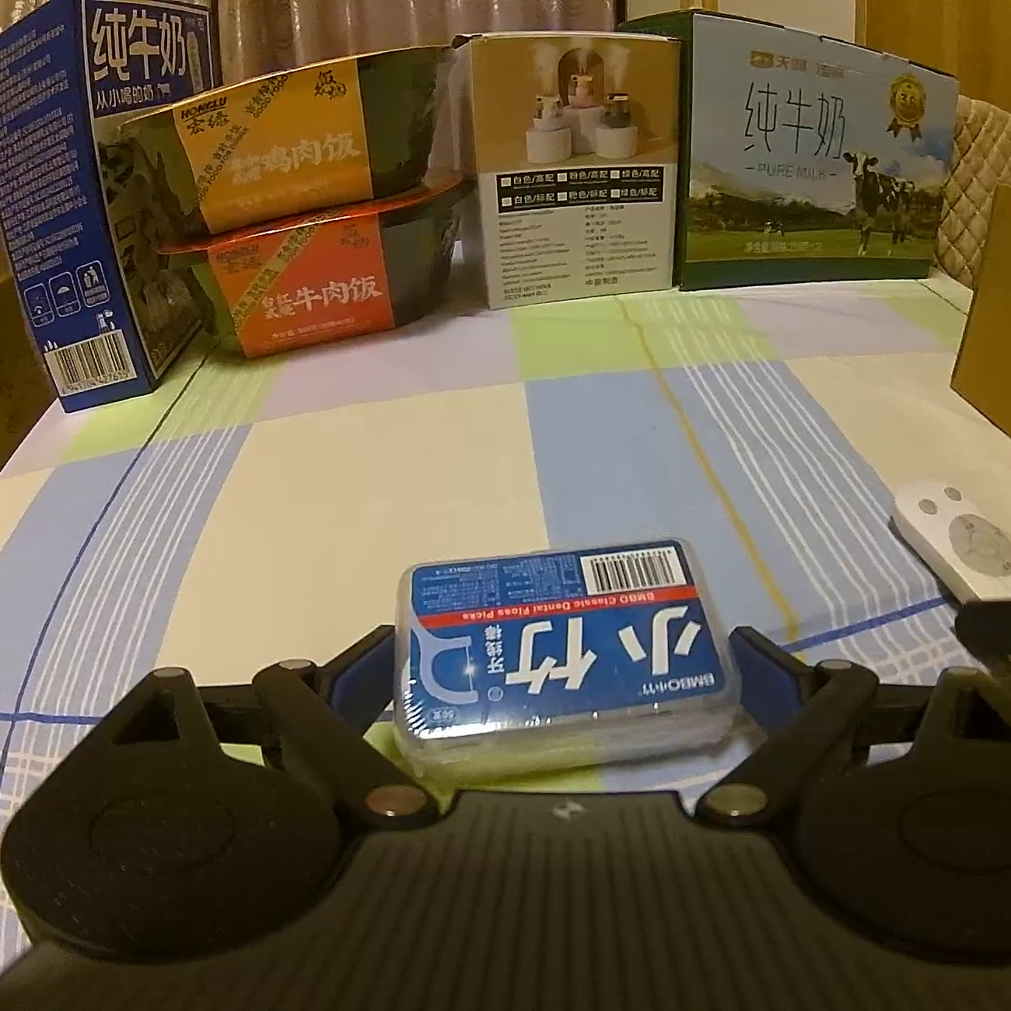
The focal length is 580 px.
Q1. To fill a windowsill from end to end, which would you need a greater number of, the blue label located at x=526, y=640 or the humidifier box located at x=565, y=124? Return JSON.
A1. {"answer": "the blue label"}

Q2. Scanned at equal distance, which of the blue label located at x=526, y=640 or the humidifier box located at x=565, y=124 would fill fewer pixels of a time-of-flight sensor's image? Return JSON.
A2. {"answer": "the blue label"}

